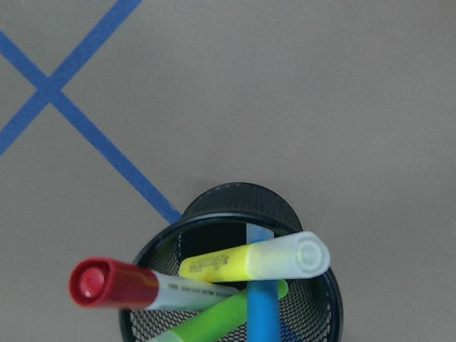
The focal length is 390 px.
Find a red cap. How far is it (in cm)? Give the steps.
Location: (102, 281)
Edges: (112, 307), (114, 260)
Apparent span = √((114 - 112)² + (307 - 260)²) = 47 px
Actual span ≈ 1.5 cm
Depth = focal length · actual span / apparent span = 390 · 1.5 / 47 = 12.4 cm
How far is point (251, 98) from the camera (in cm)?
23.1
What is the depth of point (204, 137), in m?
0.24
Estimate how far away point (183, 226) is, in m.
0.15
